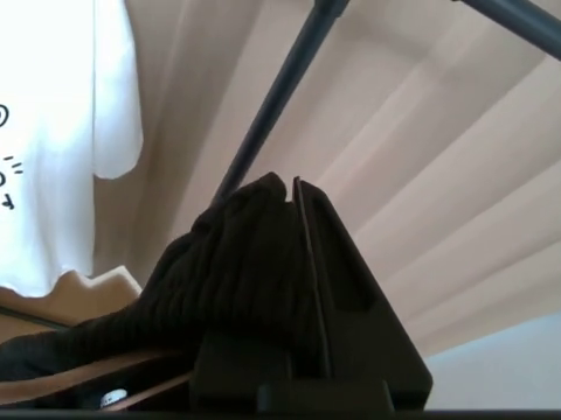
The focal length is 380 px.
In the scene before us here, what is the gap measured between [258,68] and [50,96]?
29.0cm

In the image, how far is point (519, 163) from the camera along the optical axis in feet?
2.255

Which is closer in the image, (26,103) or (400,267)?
(26,103)

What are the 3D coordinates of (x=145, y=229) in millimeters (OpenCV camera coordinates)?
(-362, 51, 998)

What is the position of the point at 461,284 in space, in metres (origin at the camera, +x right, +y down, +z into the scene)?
(0.466, 0.192, 1.002)

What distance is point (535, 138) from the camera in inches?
25.31

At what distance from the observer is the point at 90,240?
781 mm

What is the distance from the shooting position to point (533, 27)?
0.894ft

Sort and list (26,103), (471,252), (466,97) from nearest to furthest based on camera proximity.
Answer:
(26,103) < (466,97) < (471,252)

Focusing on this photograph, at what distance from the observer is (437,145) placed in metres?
0.680

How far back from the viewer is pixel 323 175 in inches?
30.21

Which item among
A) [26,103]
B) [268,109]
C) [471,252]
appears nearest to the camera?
[268,109]

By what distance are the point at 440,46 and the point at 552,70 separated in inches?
6.32

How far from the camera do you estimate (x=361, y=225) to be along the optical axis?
879mm

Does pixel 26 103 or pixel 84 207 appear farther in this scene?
pixel 84 207

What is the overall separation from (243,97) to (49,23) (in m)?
0.295

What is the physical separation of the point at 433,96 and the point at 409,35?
0.358ft

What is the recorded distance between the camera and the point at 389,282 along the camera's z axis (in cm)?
104.6

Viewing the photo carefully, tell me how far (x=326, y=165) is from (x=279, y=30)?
284 millimetres

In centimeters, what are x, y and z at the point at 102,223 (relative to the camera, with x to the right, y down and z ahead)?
(-47.9, 3.6, 99.0)

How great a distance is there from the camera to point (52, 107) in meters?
0.467

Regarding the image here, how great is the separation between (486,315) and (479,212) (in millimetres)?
461

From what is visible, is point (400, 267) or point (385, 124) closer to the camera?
point (385, 124)
